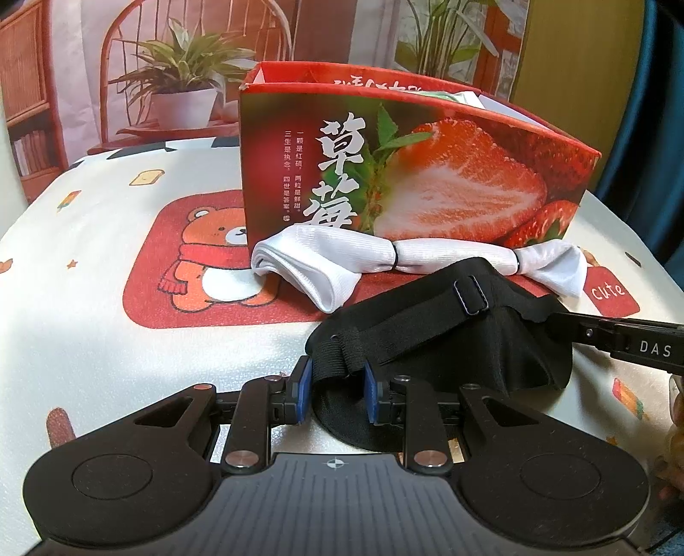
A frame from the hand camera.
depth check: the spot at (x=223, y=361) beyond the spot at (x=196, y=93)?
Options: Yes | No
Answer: No
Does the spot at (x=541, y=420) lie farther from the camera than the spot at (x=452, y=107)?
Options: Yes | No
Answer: No
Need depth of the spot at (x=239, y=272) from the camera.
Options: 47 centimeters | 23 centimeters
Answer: 23 centimeters
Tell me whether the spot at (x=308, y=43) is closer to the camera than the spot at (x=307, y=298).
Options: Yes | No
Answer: No
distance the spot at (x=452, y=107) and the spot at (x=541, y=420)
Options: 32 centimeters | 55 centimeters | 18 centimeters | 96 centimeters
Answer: 18 centimeters
